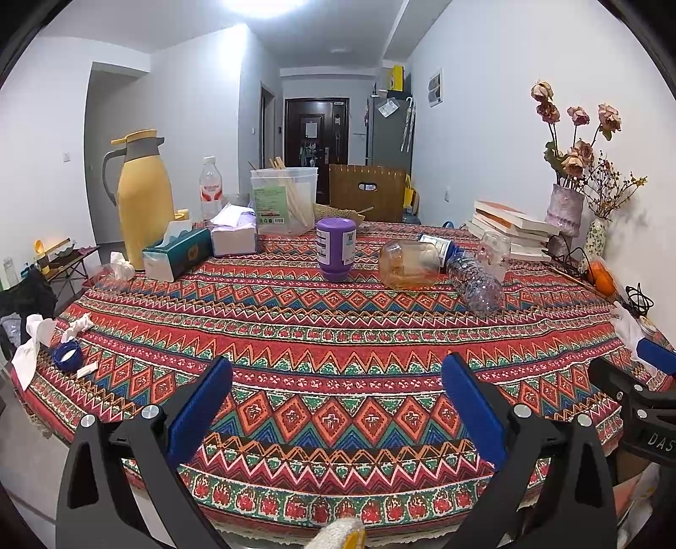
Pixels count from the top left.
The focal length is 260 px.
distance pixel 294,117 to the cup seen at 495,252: 15.9 ft
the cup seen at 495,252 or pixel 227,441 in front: pixel 227,441
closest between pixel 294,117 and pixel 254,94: pixel 254,94
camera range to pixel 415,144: 8.6 ft
